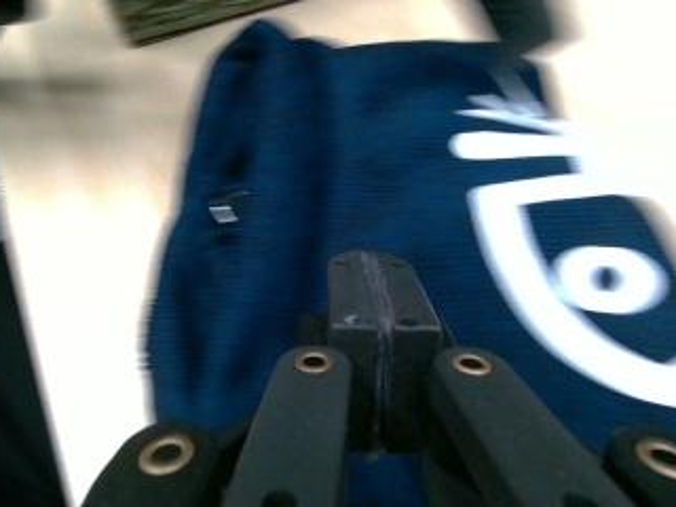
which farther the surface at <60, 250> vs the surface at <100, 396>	The surface at <60, 250>
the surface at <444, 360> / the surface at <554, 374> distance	10.5 centimeters
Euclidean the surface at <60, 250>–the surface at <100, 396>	7.3 centimeters
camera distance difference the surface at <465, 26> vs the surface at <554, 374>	13.2 centimeters
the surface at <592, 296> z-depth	17.4 centimeters
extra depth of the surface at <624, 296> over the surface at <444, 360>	10.3 centimeters
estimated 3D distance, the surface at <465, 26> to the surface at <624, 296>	19.7 centimeters
